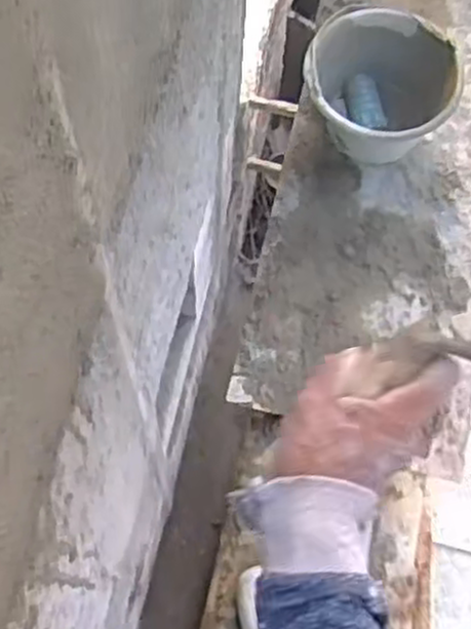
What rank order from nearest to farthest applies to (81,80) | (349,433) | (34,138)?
(349,433), (34,138), (81,80)

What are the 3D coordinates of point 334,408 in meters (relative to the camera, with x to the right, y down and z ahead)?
(0.056, 0.053, 0.469)

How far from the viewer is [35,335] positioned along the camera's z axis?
111.7 cm

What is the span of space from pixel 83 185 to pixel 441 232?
0.627m

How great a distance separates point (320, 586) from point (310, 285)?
94.1 centimetres

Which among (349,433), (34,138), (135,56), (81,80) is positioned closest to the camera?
(349,433)

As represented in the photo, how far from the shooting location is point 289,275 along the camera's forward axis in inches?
53.01

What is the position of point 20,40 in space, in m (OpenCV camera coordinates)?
(-0.222, -0.282, 0.821)

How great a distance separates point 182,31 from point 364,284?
677mm

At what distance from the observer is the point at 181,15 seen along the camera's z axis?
5.189ft

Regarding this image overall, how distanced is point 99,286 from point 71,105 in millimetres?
467

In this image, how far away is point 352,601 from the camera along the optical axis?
43.6 cm

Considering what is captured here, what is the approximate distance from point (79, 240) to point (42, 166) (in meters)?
0.253

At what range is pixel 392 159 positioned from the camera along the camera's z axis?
141.4 centimetres

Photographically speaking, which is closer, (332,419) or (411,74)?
(332,419)

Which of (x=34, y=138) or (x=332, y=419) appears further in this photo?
(x=34, y=138)

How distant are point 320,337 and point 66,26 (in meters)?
0.660

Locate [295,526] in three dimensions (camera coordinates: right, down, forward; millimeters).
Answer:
(32, 113, 448)

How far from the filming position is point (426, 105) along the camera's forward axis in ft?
4.366

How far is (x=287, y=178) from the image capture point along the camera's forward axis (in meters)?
1.391

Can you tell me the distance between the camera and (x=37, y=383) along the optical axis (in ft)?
3.946

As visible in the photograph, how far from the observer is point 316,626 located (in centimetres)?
43.3

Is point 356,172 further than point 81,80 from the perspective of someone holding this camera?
Yes
